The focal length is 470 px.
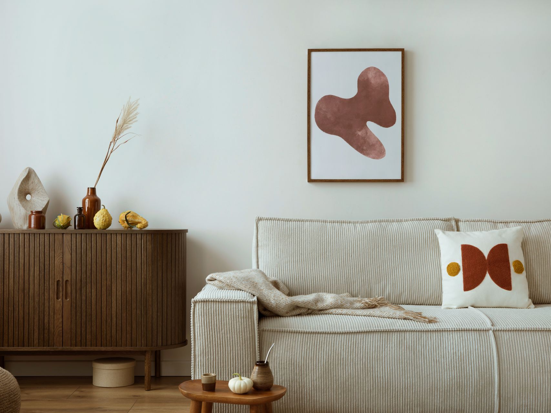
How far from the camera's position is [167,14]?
9.06 ft

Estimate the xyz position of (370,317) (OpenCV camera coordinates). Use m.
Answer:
(0.38, 0.44, 1.90)

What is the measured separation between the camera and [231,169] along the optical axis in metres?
2.76

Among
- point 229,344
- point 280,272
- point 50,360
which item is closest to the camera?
point 229,344

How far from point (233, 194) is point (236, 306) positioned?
1.12 meters

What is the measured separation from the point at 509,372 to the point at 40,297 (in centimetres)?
213

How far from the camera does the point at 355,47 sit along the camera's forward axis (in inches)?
109

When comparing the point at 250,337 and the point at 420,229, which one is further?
the point at 420,229

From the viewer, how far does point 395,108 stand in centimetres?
274

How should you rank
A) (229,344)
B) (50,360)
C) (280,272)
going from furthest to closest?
(50,360) > (280,272) > (229,344)

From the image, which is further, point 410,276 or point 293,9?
point 293,9

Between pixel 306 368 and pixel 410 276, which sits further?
pixel 410 276

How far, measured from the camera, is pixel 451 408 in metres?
1.75

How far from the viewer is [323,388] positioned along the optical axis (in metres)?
1.74

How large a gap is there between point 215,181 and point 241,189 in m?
0.16

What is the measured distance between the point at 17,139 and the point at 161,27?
1.06 metres

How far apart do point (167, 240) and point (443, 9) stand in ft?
6.74

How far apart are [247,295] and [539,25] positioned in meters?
2.35

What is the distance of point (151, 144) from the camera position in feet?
9.03

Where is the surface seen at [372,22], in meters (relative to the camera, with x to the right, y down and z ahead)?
(0.56, -1.07, 2.77)

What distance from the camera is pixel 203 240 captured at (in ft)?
9.02

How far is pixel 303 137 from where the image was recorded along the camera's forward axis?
277 centimetres

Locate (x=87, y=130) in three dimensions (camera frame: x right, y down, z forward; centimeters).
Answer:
(-109, -44, 275)
